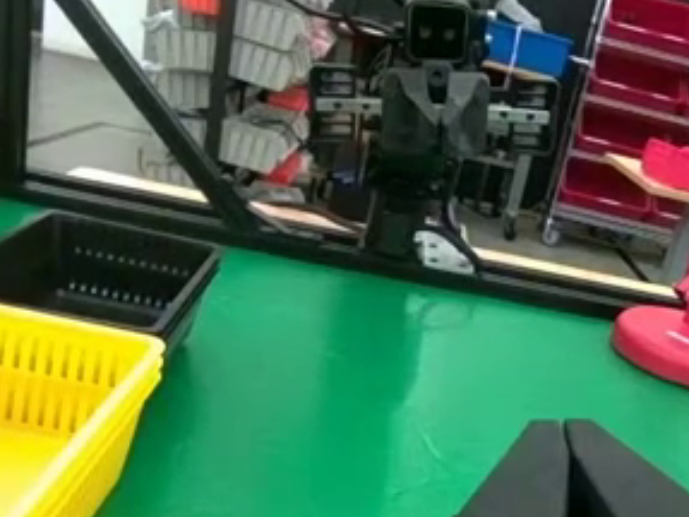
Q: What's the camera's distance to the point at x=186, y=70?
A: Around 2787 millimetres.
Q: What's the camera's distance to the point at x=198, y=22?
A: Around 2729 millimetres.
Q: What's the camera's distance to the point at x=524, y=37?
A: Around 4237 millimetres.
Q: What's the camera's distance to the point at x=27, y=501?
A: Around 253 millimetres.
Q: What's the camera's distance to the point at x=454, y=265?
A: Around 767 millimetres.
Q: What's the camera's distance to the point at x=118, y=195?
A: Around 826 millimetres.
